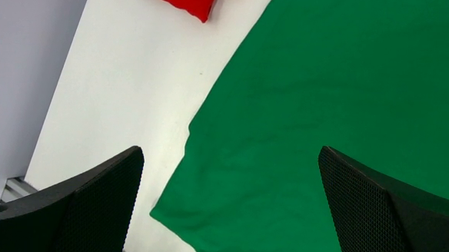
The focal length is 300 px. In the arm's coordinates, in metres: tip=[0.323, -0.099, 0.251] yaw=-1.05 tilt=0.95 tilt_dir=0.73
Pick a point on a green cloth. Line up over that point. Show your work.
Green cloth: pixel (360, 62)
Spot straight below the gripper: (286, 141)
Error right in the picture ≈ 0.088 m
Error up in the picture ≈ 0.093 m
Picture right, in the arm's axes = (cos(yaw), sin(yaw)) = (cos(-1.05), sin(-1.05)) = (0.498, -0.867)
Picture up, in the arm's axes = (-sin(yaw), cos(yaw)) = (0.867, 0.498)
Move = error right × picture right + error up × picture up = 0.088 × (0.498, -0.867) + 0.093 × (0.867, 0.498) = (0.124, -0.030) m
Target = tip + move = (0.323, -0.099) + (0.124, -0.030) = (0.447, -0.129) m
Distance to move = √(0.124² + (-0.030)²) = 0.128 m
Already lined up (within 0.02 m)? 0.128 ≥ 0.02, so no
